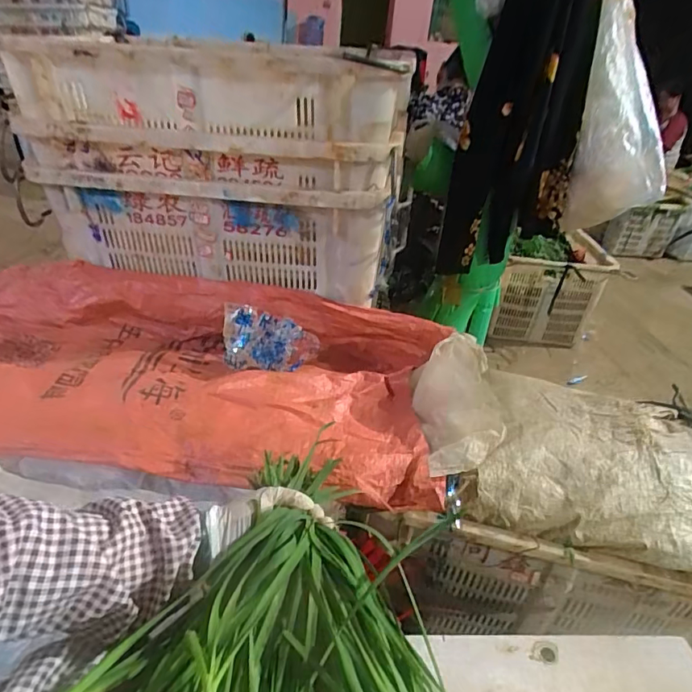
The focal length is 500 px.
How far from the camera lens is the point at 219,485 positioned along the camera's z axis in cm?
67.3

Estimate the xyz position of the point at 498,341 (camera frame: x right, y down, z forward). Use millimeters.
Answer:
(693, -18, 2246)

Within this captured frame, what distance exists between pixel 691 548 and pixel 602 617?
0.187 metres

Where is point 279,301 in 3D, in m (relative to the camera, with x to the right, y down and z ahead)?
(-0.127, -0.083, 0.970)

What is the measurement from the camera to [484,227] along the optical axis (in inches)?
46.98

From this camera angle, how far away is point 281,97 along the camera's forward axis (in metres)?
0.816

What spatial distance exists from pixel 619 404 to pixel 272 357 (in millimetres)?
651

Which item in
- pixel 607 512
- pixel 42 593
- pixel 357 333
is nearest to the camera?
pixel 42 593

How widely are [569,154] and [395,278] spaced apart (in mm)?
626

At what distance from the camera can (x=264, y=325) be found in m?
0.877

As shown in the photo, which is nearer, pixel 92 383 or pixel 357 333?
pixel 92 383

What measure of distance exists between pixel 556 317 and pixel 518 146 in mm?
1321

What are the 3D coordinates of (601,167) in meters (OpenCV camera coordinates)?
(0.533, -0.369, 1.051)

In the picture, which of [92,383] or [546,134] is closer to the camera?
[92,383]

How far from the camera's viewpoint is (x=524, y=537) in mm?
715

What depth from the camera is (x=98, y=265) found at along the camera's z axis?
0.997 meters

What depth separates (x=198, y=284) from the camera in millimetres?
960

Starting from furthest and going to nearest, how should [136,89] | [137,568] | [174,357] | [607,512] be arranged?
[174,357] → [136,89] → [607,512] → [137,568]

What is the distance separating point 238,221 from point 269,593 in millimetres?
678

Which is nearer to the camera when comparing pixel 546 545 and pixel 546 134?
pixel 546 545

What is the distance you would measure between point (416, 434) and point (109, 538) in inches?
19.41

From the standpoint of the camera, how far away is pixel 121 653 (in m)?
0.373

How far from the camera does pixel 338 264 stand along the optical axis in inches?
37.24
